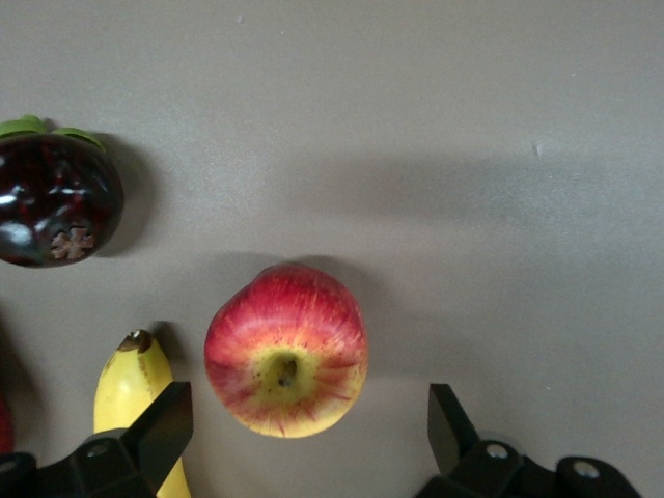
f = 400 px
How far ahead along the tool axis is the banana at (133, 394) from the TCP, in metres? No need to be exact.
0.03 m.
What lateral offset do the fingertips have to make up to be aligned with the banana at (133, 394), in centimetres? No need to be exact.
Left 9 cm.
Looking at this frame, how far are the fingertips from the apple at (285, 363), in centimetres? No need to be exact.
2 cm.
